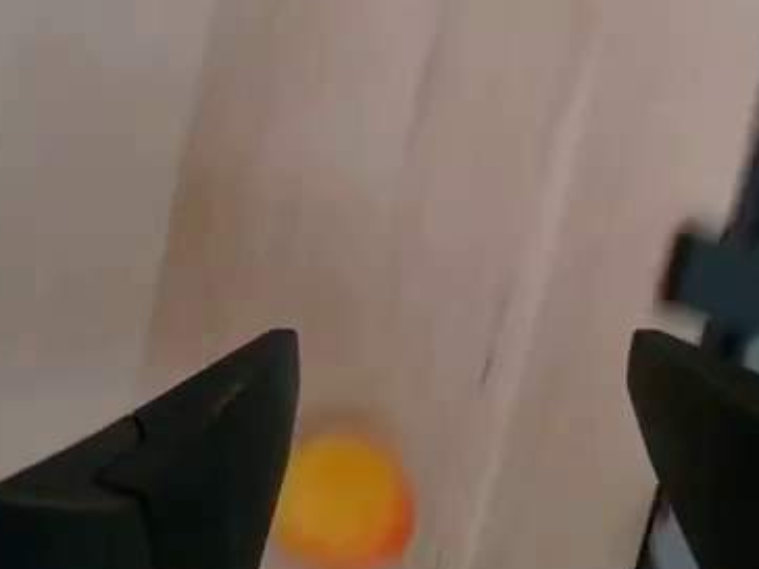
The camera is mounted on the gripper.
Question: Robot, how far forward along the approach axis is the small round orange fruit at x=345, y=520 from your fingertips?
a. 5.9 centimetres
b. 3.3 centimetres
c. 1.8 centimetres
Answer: b

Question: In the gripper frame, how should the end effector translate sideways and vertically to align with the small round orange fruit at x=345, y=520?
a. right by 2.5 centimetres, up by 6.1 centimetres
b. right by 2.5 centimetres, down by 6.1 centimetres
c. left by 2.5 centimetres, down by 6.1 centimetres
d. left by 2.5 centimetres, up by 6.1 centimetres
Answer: c

